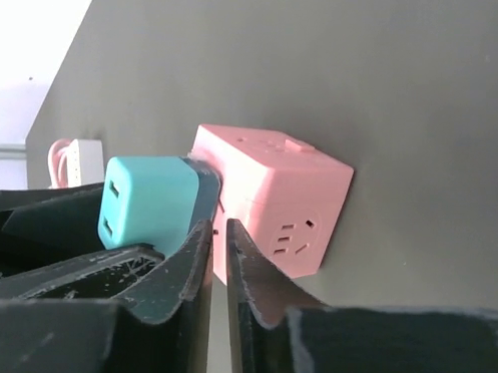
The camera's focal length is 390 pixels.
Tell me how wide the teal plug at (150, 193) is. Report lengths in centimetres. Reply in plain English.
Roughly 4.0 cm.
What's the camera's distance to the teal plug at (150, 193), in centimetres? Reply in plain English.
15.6 cm from the camera.
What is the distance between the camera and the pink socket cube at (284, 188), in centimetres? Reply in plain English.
Somewhere near 16.0 cm.
